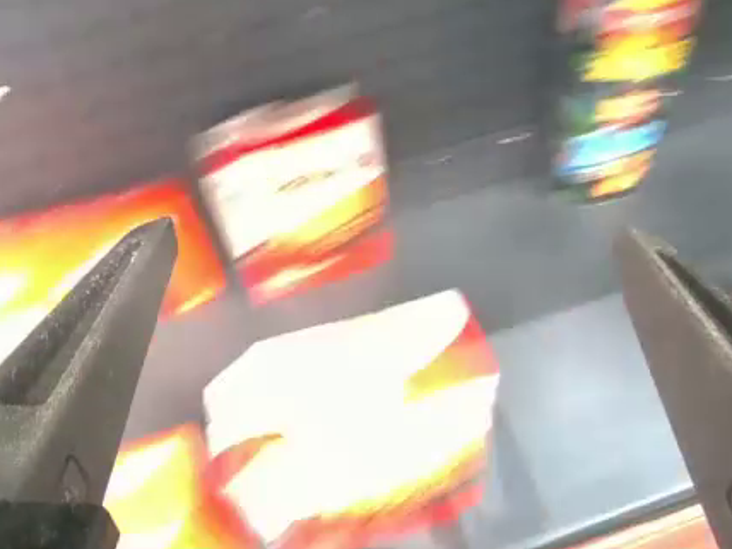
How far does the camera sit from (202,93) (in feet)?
1.268

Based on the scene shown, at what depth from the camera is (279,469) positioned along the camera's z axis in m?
0.263

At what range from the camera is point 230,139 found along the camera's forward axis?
389 mm

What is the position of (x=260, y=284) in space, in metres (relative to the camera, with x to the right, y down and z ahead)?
(-0.085, 0.008, 0.450)

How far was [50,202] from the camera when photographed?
41.4cm

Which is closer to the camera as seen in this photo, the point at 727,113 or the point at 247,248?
the point at 247,248

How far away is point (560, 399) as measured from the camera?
362mm

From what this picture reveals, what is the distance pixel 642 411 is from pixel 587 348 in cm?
5.4

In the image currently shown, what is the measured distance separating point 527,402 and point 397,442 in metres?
0.129

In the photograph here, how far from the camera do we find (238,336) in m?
0.429

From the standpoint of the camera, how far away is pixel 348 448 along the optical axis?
0.269 meters

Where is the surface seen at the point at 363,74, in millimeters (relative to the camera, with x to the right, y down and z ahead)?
(-2, -144, 403)

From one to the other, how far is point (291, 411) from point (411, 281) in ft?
0.623

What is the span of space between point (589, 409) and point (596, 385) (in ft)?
0.063

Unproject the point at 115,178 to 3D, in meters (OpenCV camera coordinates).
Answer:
(-0.189, -0.072, 0.415)

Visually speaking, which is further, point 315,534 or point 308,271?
point 308,271

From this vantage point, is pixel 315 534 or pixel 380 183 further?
pixel 380 183

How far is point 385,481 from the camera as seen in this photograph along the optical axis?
25.6 centimetres

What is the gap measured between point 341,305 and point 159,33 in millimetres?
228

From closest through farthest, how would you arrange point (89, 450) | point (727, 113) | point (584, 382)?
point (89, 450) → point (584, 382) → point (727, 113)

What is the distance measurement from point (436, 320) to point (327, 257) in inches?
5.55

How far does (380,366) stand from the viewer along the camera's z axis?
310 mm

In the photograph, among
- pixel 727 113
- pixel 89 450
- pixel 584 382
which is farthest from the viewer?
pixel 727 113
